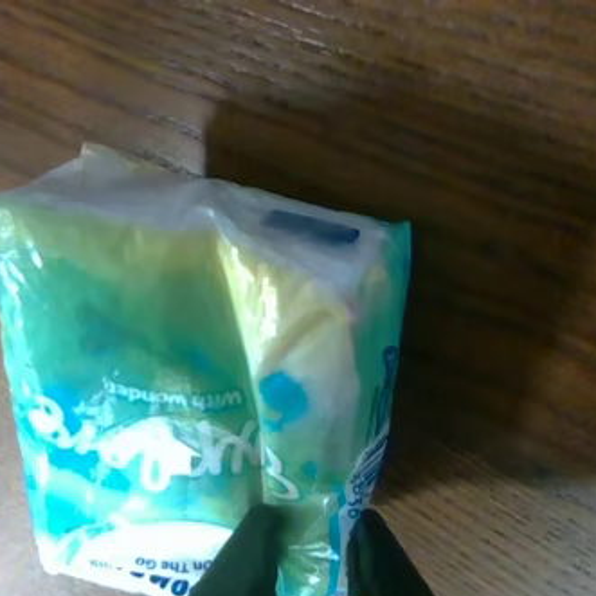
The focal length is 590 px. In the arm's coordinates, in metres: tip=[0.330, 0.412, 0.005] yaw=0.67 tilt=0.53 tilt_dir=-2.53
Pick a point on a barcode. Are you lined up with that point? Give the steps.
Barcode: pixel (373, 449)
Spot straight below the gripper: (348, 490)
Gap right in the picture: about 0.010 m
Gap up in the picture: about 0.021 m
Picture right, in the arm's axes = (cos(yaw), sin(yaw)) = (cos(0.67), sin(0.67)) = (0.784, 0.621)
Picture up, in the arm's axes = (-sin(yaw), cos(yaw)) = (-0.621, 0.784)
Move = gap right * picture right + gap up * picture up = 0.010 * (0.784, 0.621) + 0.021 * (-0.621, 0.784) = (-0.005, 0.023) m
Goal = tip + move = (0.330, 0.412) + (-0.005, 0.023) = (0.325, 0.435) m
Length of the move = sqrt((-0.005)^2 + 0.023^2) = 0.024 m
Lined up (within 0.02 m)? 0.024 >= 0.02, so no
